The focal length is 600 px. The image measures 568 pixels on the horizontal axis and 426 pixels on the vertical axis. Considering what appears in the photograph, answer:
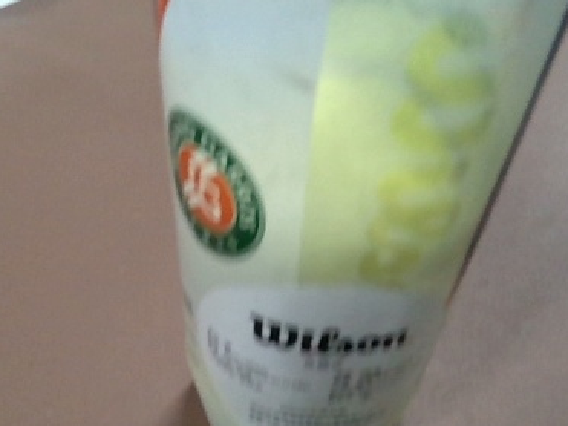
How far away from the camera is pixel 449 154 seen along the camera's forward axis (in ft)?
0.333

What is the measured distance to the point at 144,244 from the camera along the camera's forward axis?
0.854 ft

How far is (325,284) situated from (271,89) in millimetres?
40

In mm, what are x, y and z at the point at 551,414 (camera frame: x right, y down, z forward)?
(94, 70, 204)

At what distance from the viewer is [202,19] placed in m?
0.095

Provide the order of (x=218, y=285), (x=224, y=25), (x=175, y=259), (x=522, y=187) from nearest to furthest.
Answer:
(x=224, y=25), (x=218, y=285), (x=175, y=259), (x=522, y=187)

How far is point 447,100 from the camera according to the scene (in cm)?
9.5

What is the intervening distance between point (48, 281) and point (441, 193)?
0.620 feet

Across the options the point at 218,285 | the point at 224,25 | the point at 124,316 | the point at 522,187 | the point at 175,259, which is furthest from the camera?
the point at 522,187

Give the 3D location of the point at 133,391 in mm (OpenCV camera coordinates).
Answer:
(-54, 64, 206)

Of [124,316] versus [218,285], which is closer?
[218,285]

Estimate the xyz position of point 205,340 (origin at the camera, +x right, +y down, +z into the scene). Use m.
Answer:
(-0.019, 0.032, 0.144)

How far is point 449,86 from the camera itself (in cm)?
9.3

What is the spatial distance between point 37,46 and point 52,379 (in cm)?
25.8

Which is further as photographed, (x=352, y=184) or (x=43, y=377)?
(x=43, y=377)

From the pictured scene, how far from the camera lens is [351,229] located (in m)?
0.108

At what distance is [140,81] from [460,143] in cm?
29.2

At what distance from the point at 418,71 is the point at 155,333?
0.166 metres

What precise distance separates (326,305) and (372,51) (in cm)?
5.2

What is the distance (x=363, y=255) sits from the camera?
0.111 metres

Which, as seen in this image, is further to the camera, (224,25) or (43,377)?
(43,377)

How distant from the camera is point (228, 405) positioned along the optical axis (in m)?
0.154

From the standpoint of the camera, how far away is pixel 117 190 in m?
0.287
